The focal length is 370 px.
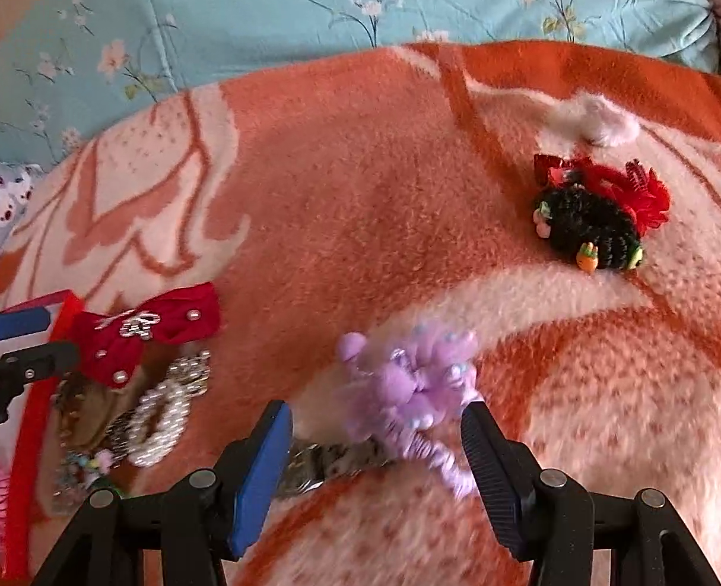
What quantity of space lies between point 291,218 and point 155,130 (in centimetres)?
29.0

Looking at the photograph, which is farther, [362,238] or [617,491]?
[362,238]

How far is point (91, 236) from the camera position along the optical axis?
0.36 metres

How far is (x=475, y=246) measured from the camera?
8.07 inches

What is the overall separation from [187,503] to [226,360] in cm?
16.2

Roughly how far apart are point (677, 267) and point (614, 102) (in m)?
0.23

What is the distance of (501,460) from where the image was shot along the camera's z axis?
0.08 metres

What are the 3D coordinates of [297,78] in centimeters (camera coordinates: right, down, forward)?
(-7.3, -24.3, 35.8)

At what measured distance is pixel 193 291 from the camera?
0.24 m

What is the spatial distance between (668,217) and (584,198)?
0.08 m

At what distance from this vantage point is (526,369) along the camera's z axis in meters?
0.16

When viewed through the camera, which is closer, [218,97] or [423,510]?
[423,510]

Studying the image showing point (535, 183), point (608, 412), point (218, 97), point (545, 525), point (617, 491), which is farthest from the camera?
point (218, 97)

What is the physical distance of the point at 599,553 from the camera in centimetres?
9.4

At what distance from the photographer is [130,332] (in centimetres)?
21.7

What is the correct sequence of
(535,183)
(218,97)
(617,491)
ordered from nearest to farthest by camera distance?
(617,491) → (535,183) → (218,97)

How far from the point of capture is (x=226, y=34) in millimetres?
355

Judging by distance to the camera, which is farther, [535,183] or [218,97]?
[218,97]

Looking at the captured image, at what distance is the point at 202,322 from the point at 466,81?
34.3cm

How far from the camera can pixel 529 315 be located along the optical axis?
17.1cm

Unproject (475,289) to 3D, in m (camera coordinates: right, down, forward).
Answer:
(0.061, -0.002, 0.189)

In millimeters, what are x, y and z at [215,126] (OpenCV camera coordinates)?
(-173, -199, 377)

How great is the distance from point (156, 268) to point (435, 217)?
26.0cm
